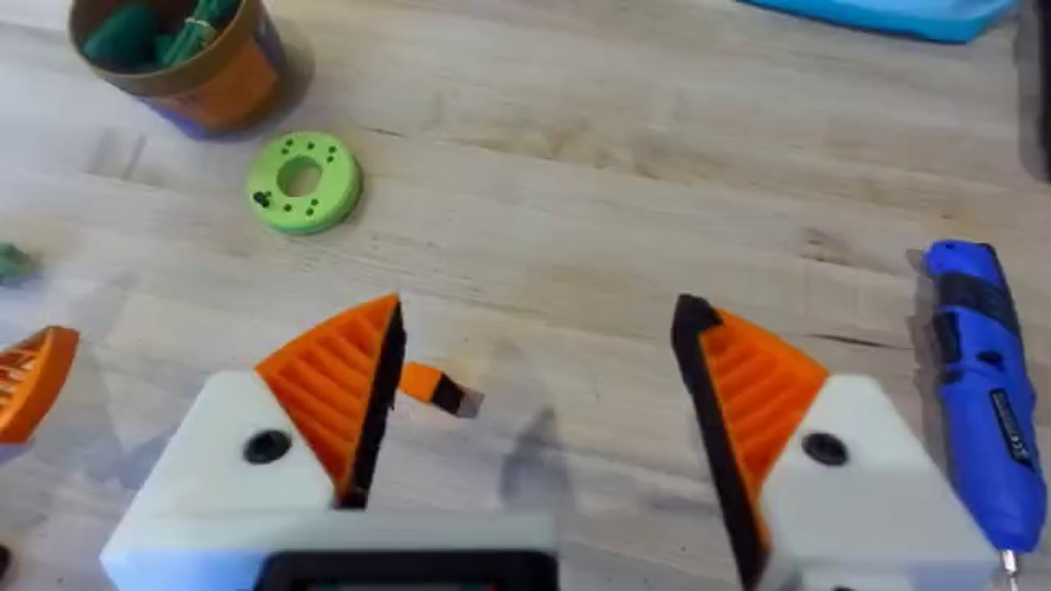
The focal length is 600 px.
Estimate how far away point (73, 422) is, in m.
0.453
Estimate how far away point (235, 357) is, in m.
0.462
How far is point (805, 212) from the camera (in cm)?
47.1
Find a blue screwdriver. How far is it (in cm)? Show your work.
Location: (986, 394)
Edges: (967, 242), (1002, 551)
Size in the image = √((1002 − 967)² + (551 − 242)²) = 311 px
True size ≈ 20.0 cm
Distance from the camera = focal length × true size / size in the image = 600 × 20.0 / 311 = 38.6 cm
